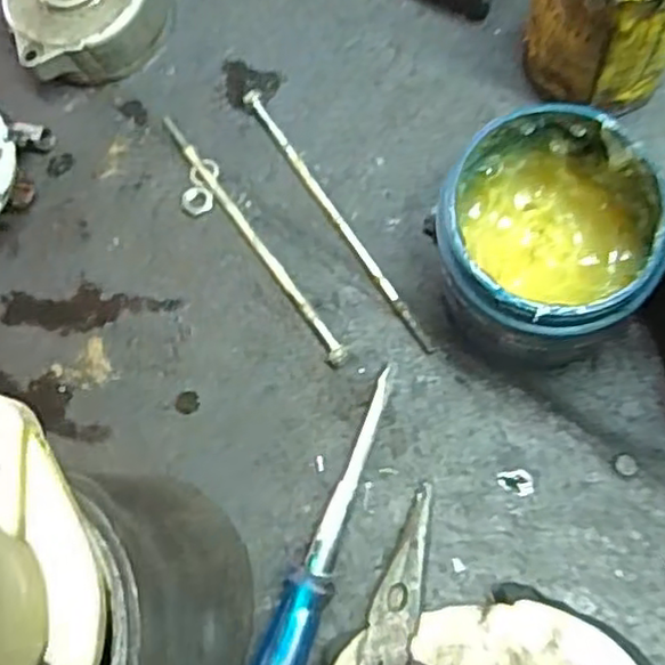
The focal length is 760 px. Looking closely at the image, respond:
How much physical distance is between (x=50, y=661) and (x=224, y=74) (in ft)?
0.957

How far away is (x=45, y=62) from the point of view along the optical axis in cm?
40.3

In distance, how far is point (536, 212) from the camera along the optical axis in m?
0.338

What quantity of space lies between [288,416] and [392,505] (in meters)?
0.065

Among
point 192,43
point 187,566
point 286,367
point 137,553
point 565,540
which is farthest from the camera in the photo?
point 192,43

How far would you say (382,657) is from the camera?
33.8cm

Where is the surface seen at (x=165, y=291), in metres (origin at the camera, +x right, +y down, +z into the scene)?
(-0.083, -0.023, 0.402)

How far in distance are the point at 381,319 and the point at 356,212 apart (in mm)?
58

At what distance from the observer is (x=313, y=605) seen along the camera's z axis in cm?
34.3

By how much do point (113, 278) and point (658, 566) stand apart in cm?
29.7

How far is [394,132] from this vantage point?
398 millimetres

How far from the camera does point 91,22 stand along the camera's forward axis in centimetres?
39.7

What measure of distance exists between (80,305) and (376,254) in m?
0.154

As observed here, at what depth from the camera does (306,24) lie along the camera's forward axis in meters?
0.421

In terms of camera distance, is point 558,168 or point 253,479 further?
point 253,479

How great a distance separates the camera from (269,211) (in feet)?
1.324

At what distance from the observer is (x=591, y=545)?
0.347 meters

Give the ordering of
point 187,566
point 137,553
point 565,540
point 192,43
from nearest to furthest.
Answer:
point 137,553, point 187,566, point 565,540, point 192,43

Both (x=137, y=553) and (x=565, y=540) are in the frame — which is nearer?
(x=137, y=553)

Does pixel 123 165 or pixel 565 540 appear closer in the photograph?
pixel 565 540

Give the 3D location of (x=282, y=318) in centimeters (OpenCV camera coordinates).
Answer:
(-2.4, -0.9, 39.0)

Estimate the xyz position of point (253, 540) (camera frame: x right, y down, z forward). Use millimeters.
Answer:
(-33, 92, 373)

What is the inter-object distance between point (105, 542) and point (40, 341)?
18.0 centimetres
